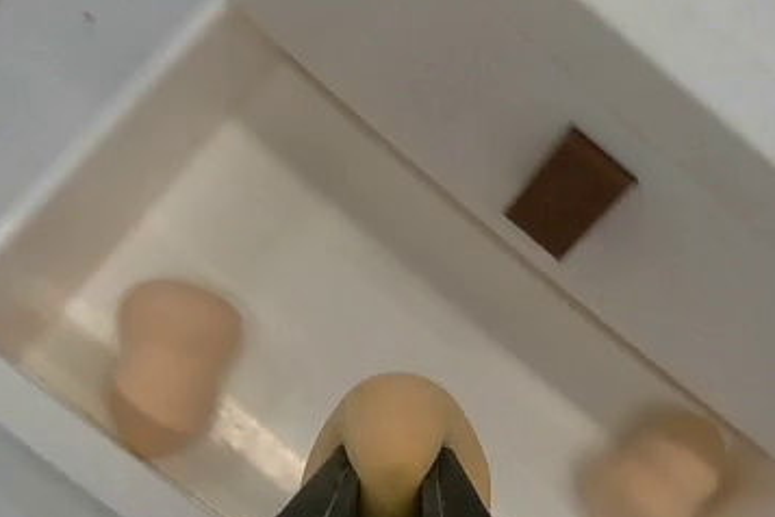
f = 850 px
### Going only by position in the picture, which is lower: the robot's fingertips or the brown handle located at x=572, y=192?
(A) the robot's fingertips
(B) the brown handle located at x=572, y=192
(A) the robot's fingertips

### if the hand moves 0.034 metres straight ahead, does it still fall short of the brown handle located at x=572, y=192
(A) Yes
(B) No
(A) Yes

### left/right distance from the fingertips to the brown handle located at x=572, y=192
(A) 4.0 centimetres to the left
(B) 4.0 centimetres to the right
(B) 4.0 centimetres to the right

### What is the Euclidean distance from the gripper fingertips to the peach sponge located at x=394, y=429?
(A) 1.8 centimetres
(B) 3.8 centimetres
(A) 1.8 centimetres

